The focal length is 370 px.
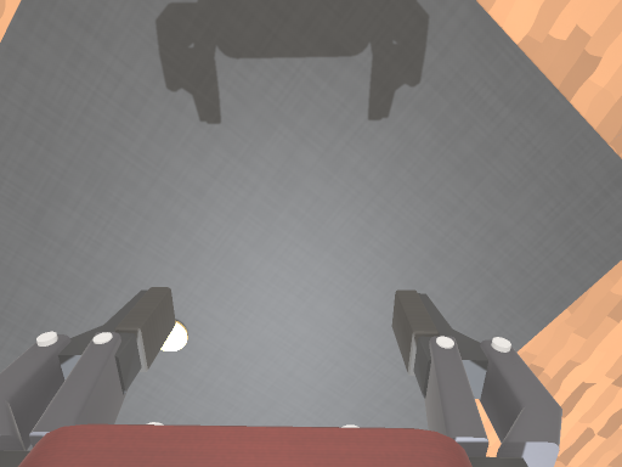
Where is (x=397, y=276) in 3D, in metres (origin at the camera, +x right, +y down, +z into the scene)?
(0.058, 0.029, 0.246)

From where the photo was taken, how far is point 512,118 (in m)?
0.21

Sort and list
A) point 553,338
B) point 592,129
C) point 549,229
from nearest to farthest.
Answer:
1. point 592,129
2. point 549,229
3. point 553,338

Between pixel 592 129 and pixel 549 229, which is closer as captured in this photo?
pixel 592 129

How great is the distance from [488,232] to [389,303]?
0.08 meters

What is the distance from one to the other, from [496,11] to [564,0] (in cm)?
3.7

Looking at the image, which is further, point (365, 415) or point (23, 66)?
point (365, 415)

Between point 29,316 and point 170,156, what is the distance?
0.15 m

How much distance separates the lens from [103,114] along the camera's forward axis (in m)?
0.20

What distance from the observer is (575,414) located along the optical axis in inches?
11.61

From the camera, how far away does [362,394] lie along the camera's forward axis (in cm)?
27.8

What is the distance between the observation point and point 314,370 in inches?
10.56

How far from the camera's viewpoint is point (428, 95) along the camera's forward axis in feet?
0.68

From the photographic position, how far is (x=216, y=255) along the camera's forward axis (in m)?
0.24

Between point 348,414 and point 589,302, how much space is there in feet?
0.64

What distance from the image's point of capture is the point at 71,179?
0.22m

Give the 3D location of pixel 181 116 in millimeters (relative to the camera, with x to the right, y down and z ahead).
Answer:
(-73, -66, 207)
